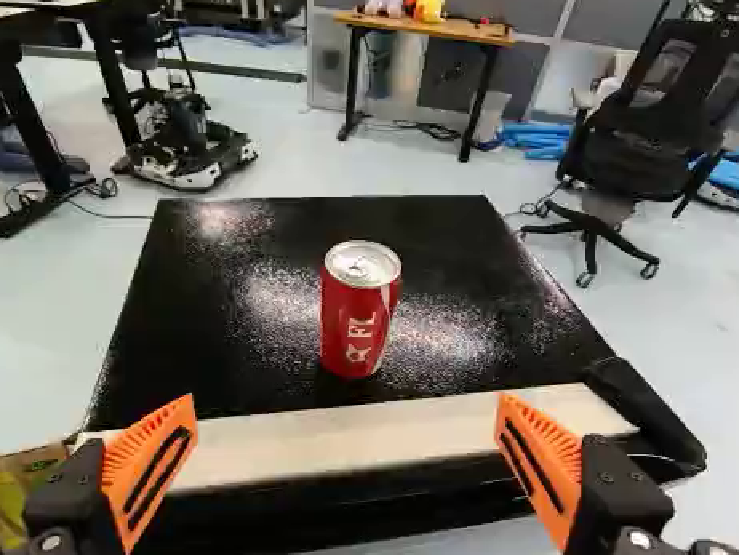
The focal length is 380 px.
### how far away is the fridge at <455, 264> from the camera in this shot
roughly 47cm

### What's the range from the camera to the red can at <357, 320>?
roughly 28cm

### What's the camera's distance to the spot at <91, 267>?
roughly 152cm

